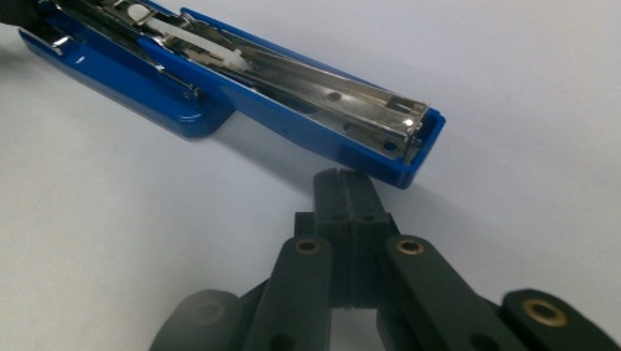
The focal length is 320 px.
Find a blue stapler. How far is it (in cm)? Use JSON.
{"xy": [242, 88], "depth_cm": 10.6}
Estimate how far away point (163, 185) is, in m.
0.126
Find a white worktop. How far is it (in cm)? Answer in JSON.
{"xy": [514, 88], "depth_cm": 14.3}
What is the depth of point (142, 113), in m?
0.142
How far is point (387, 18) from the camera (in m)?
0.171
